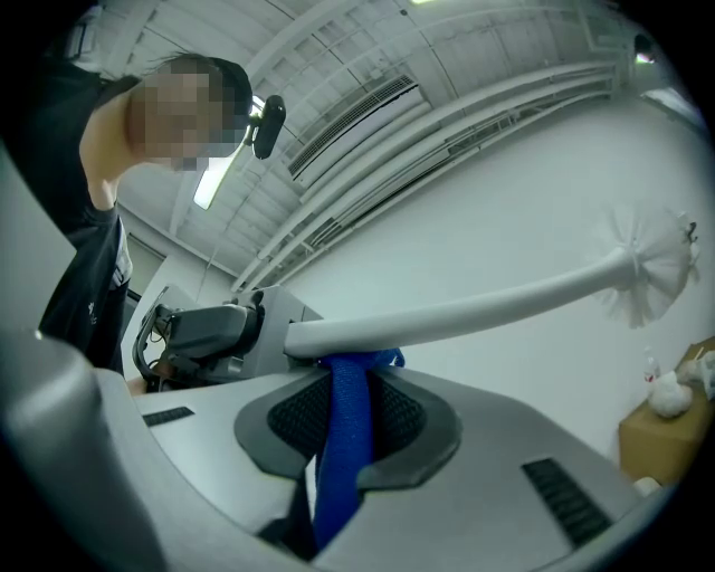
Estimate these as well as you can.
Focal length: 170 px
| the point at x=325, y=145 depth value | 112.2 cm. |
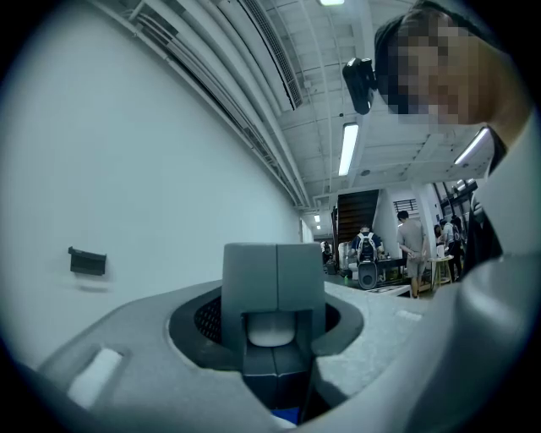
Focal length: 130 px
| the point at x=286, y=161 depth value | 212.3 cm. |
